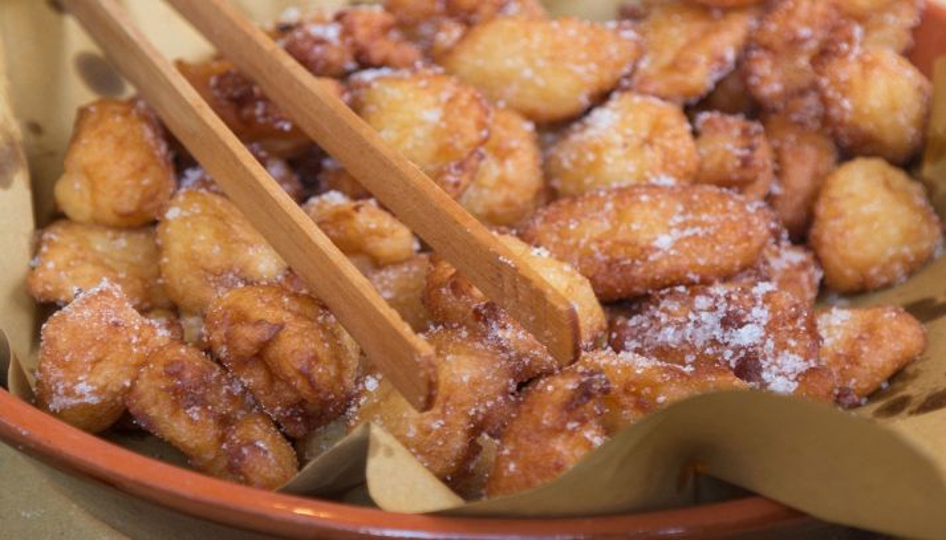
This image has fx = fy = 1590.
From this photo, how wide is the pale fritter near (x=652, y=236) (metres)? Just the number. 0.030
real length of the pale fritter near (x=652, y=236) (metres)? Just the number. 0.070
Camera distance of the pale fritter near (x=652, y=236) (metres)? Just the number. 0.453
